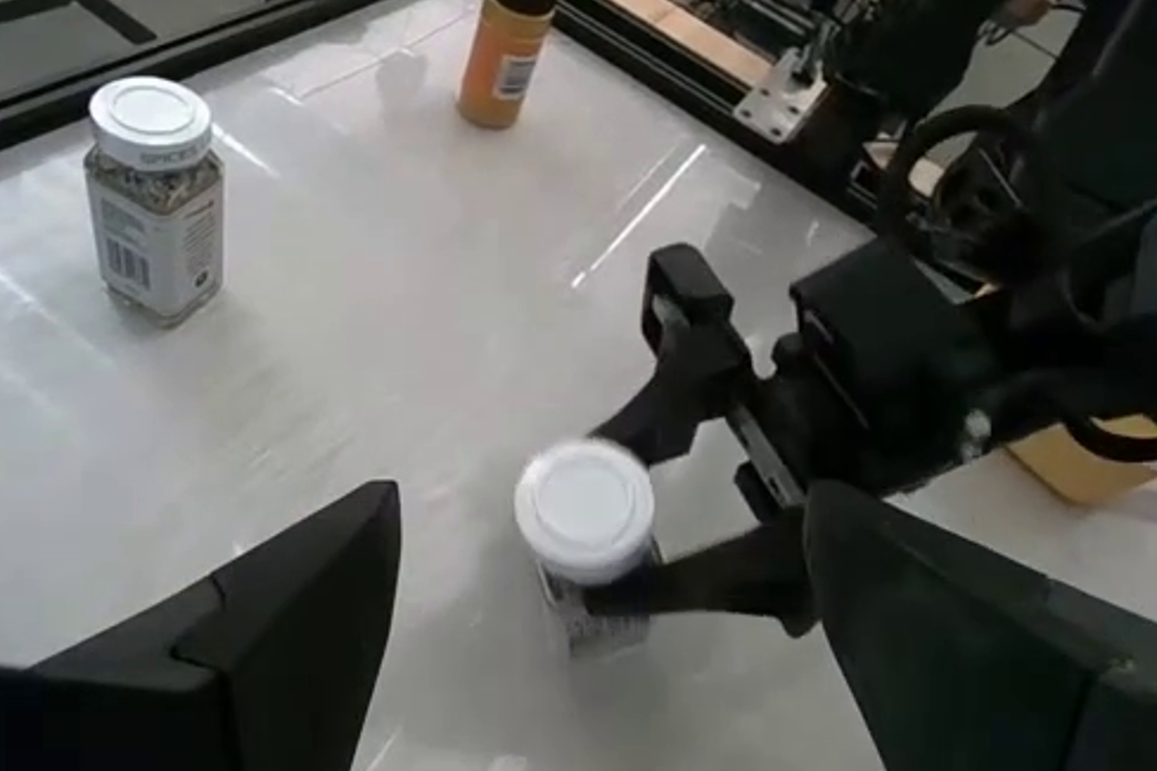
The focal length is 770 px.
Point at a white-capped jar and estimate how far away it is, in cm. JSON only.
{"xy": [152, 169], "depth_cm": 30.5}
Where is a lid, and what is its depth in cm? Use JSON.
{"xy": [148, 115], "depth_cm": 30.5}
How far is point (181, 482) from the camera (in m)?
0.332
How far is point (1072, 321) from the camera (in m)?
0.217
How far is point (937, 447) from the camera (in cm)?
23.0
